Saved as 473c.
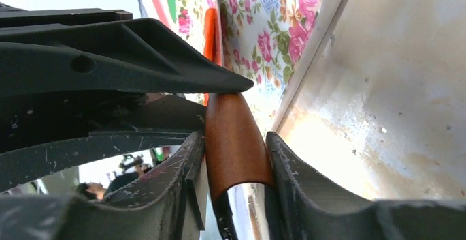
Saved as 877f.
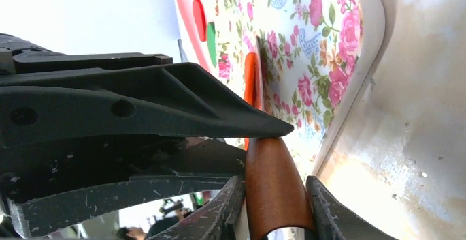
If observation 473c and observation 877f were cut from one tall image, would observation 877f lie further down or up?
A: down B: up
B
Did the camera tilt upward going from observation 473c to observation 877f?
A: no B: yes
B
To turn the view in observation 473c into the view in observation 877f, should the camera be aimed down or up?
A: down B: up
B
